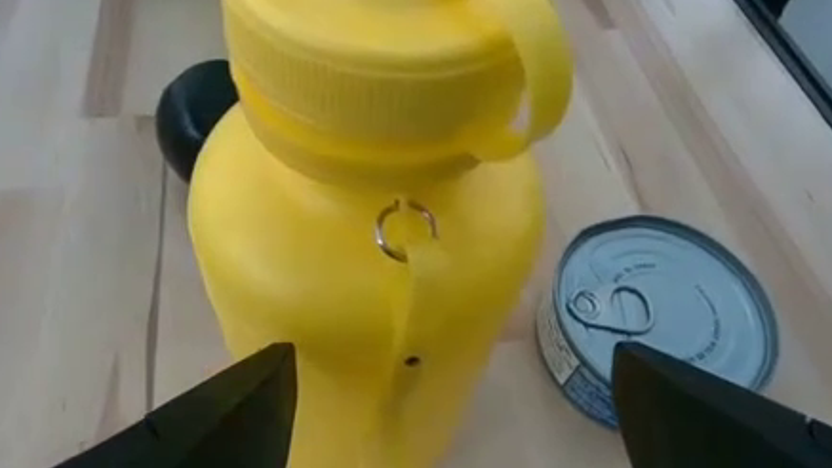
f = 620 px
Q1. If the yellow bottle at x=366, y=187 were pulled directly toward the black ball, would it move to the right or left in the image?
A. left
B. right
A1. A.

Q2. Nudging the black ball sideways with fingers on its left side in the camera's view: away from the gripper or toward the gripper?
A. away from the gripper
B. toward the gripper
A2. B.

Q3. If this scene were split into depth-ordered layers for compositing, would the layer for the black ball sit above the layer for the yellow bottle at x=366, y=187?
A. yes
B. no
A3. B.

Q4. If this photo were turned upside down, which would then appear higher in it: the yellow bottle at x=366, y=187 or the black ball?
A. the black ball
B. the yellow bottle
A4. B.

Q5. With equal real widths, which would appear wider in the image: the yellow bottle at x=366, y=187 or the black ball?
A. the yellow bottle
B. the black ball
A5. A.

